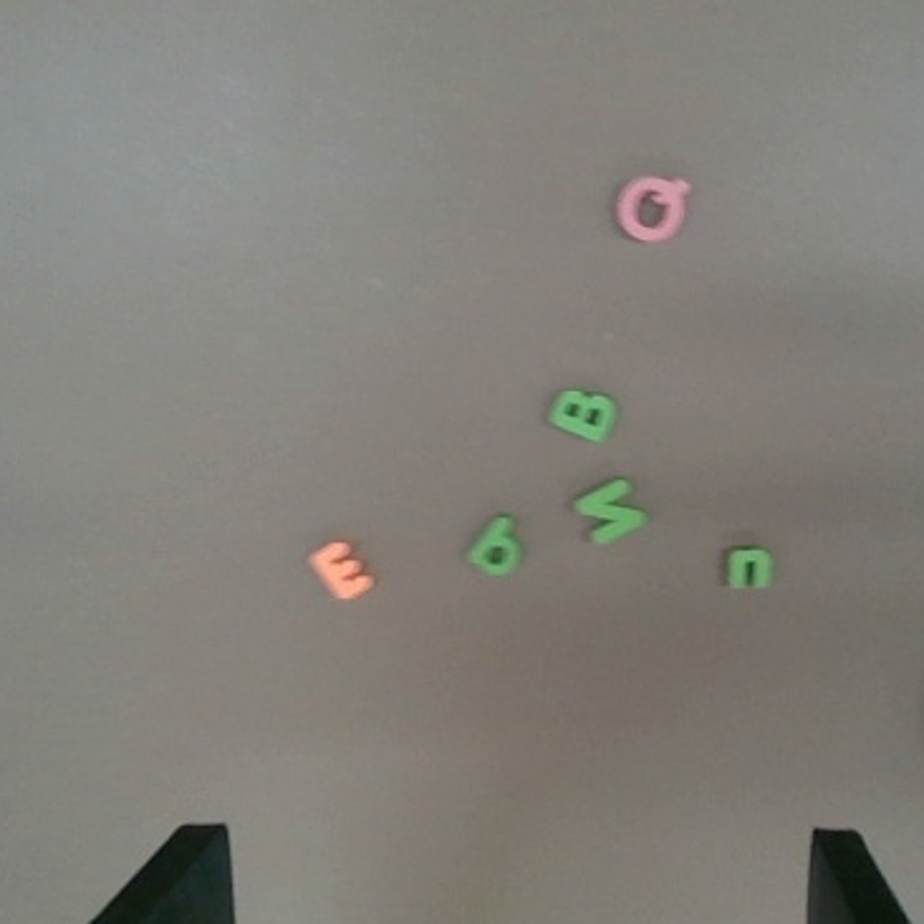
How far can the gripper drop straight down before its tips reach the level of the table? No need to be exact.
40 centimeters
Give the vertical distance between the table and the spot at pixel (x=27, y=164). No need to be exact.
0 centimeters
